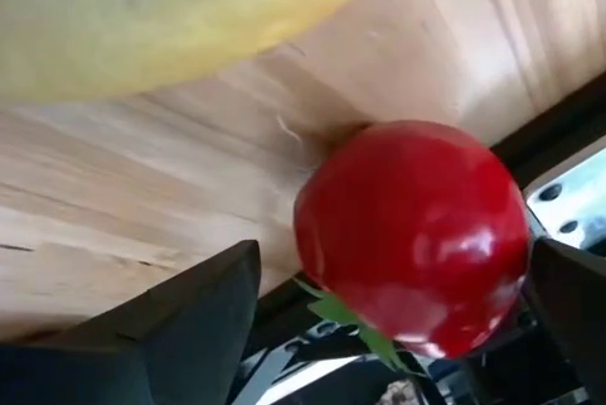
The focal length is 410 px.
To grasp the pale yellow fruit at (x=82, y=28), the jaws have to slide left.
